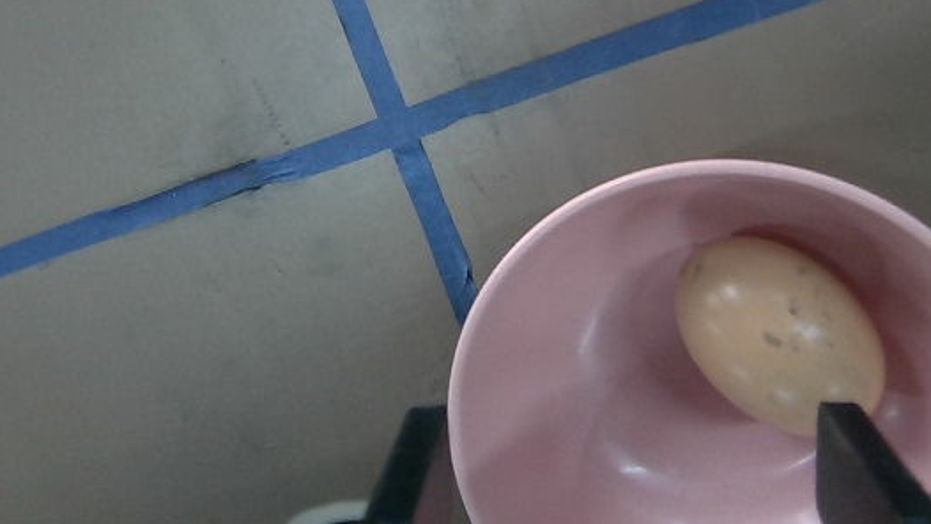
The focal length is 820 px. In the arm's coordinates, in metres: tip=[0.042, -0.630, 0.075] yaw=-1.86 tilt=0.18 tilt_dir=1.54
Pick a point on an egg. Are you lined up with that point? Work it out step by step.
Egg: at (776, 330)
Going straight down, the gripper lands at: (652, 324)
Error right in the image ~ 0.030 m
Error up in the image ~ 0.010 m
Image right, in the arm's axes = (cos(yaw), sin(yaw)) = (cos(-1.86), sin(-1.86)) = (-0.285, -0.958)
Image up, in the arm's axes = (-sin(yaw), cos(yaw)) = (0.958, -0.285)
Move = error right * image right + error up * image up = 0.030 * (-0.285, -0.958) + 0.010 * (0.958, -0.285) = (0.001, -0.032) m
Goal = tip + move = (0.042, -0.630) + (0.001, -0.032) = (0.043, -0.662) m
Distance to move = sqrt(0.001**2 + (-0.032)**2) = 0.032 m
Lined up (within 0.02 m)? 0.032 >= 0.02, so no
